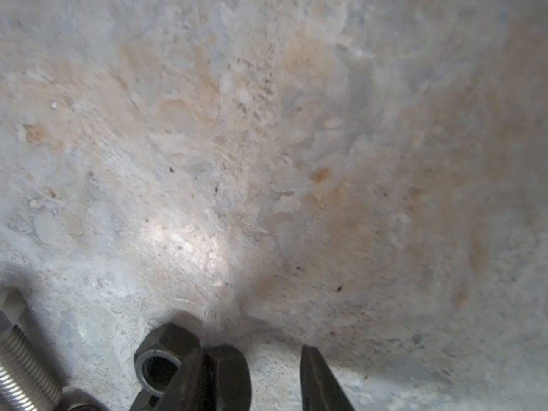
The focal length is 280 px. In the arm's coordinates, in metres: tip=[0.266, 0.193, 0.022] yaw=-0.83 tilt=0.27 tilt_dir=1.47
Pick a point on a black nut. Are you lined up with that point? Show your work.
Black nut: at (171, 342)
Going straight down, the gripper lands at: (254, 343)
Gap right in the image: about -0.028 m
Gap up in the image: about 0.003 m
Image right, in the arm's axes = (cos(yaw), sin(yaw)) = (cos(-0.83), sin(-0.83)) = (0.675, -0.738)
Image up, in the arm's axes = (-sin(yaw), cos(yaw)) = (0.738, 0.675)
Move = gap right * image right + gap up * image up = -0.028 * (0.675, -0.738) + 0.003 * (0.738, 0.675) = (-0.017, 0.023) m
Target = tip + move = (0.266, 0.193) + (-0.017, 0.023) = (0.249, 0.216) m
Length of the move = sqrt((-0.017)^2 + 0.023^2) = 0.029 m
Lined up (within 0.02 m)? 0.029 >= 0.02, so no
